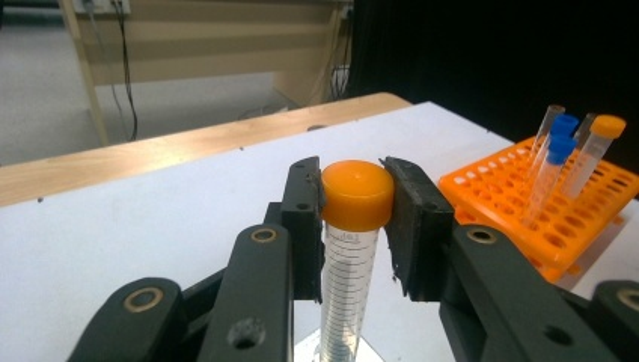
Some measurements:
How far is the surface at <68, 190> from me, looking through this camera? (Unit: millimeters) about 333 mm
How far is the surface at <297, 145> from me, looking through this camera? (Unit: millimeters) about 429 mm
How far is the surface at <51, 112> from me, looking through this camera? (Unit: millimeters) about 1740 mm
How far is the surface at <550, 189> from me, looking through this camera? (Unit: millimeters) about 260 mm
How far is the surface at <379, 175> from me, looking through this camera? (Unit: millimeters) about 98 mm
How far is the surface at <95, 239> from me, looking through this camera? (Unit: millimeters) about 266 mm
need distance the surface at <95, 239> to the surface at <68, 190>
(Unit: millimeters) about 107 mm
